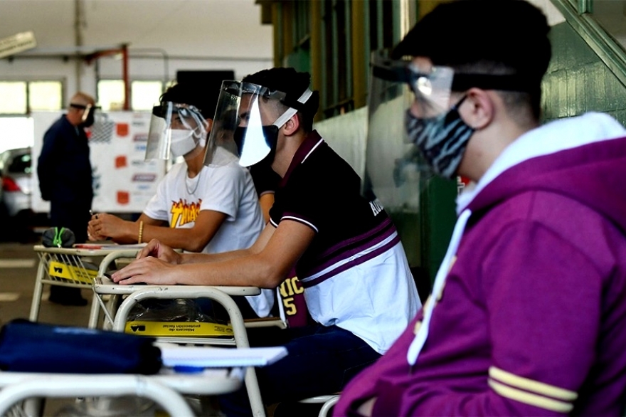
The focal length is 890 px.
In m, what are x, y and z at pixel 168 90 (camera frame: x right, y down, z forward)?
(-0.75, -0.62, 4.62)

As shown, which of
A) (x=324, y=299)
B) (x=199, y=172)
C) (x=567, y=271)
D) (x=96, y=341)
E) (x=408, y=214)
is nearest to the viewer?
(x=567, y=271)

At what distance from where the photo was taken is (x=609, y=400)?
1.44 meters

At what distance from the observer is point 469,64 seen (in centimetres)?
153

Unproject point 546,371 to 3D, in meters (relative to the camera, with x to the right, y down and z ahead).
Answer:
(0.33, 0.23, 1.27)

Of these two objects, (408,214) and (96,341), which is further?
(408,214)

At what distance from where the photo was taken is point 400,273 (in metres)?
2.72

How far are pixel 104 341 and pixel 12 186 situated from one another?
14.8 meters

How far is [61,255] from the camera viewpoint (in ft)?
13.2

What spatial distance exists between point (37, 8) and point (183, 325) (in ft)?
58.3

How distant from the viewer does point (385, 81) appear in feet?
5.77

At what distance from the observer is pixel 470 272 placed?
4.70ft

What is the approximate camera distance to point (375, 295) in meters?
2.66

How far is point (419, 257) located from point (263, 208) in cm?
101

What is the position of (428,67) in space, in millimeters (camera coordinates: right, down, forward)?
(206, -250, 1581)

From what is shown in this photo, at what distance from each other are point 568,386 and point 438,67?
59cm

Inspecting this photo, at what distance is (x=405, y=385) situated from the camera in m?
1.54

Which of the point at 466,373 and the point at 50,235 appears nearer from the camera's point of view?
the point at 466,373

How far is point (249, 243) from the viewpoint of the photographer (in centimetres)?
416

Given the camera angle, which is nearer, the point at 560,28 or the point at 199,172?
the point at 560,28

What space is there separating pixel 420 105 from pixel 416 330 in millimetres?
406

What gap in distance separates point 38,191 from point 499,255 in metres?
13.1

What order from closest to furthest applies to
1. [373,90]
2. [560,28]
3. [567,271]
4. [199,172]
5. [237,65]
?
[567,271] → [373,90] → [560,28] → [199,172] → [237,65]
